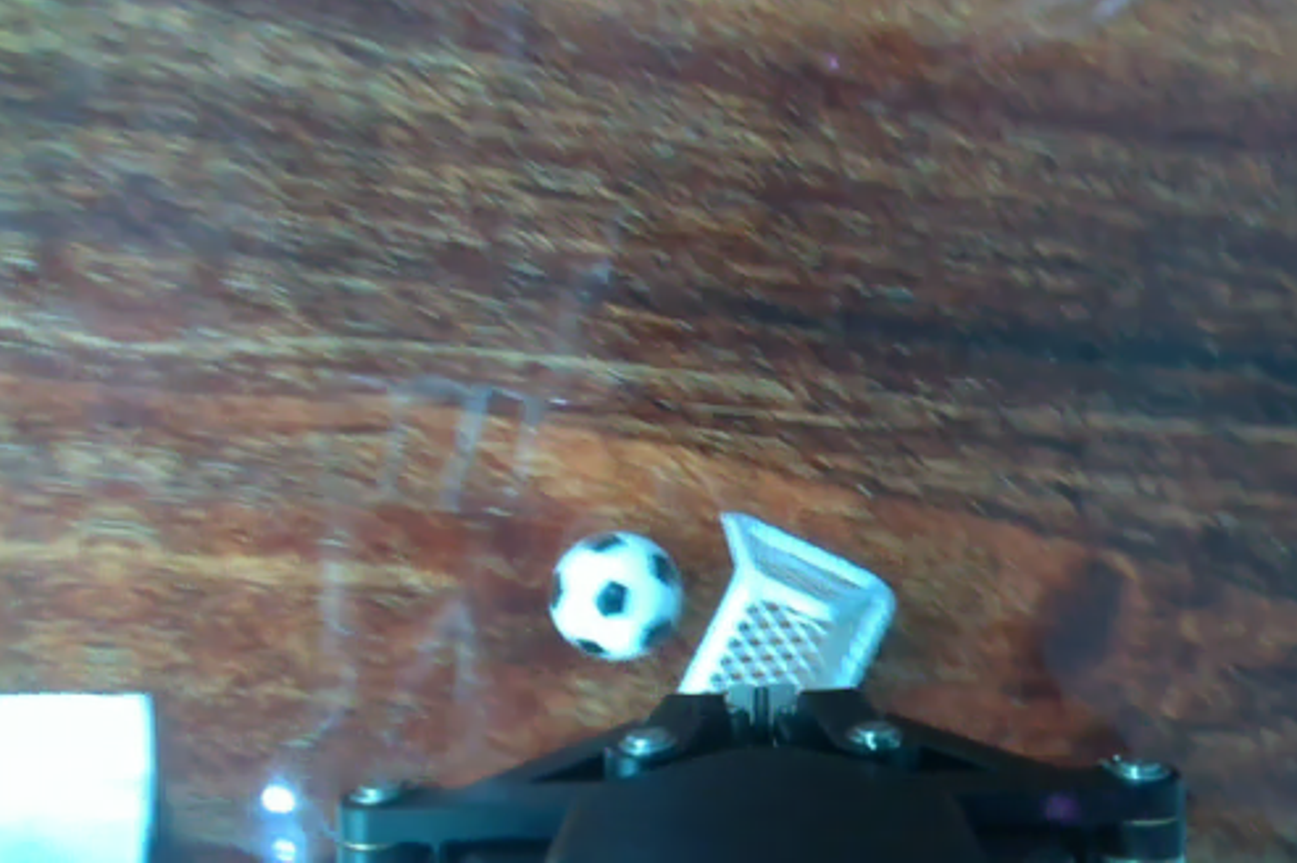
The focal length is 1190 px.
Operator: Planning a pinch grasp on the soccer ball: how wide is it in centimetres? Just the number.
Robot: 3.5
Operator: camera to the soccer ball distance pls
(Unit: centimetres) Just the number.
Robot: 32.7
